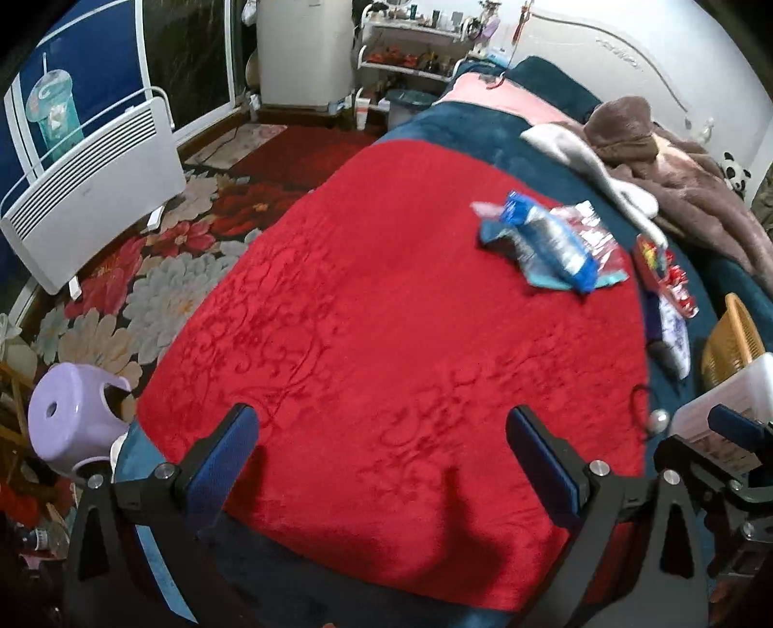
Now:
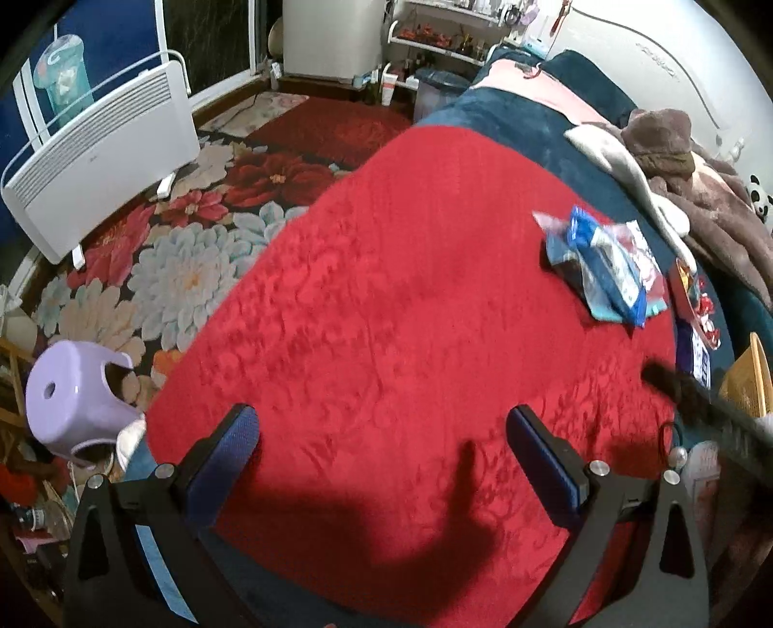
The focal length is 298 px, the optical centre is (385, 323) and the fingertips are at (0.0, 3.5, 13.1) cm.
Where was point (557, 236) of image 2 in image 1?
[495, 219]
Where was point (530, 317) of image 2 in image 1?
[465, 289]
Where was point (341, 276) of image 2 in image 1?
[295, 268]
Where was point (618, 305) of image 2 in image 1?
[562, 274]
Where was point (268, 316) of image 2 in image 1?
[236, 302]
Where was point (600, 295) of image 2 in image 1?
[541, 267]
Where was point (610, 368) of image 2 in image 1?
[557, 331]
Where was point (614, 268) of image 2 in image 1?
[552, 241]
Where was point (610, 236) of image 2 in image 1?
[550, 214]
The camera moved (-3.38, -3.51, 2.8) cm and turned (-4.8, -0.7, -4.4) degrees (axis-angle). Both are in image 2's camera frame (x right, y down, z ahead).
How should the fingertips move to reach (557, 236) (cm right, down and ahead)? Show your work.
Same point in image 1: (495, 219)
Lens distortion: too large to triangulate
Depth by eye: about 21.1 cm
Right of the camera: about 14.3 cm
Down from the camera: about -7.3 cm
From the fingertips = (right, down, depth) - fingertips = (14.3, -7.3, 21.1) - (0.0, 3.5, 13.1) = (14.3, -10.8, 8.0) cm
Is that point where the fingertips would close? no
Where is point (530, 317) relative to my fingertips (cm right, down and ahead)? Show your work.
Same point in image 1: (465, 289)
Lens distortion: too large to triangulate
Depth by eye: about 18.8 cm
Right of the camera: about 10.0 cm
Down from the camera: about -0.4 cm
From the fingertips = (right, down, depth) - fingertips = (10.0, -0.4, 18.8) - (0.0, 3.5, 13.1) = (10.0, -3.9, 5.7) cm
Is that point where the fingertips would close? no
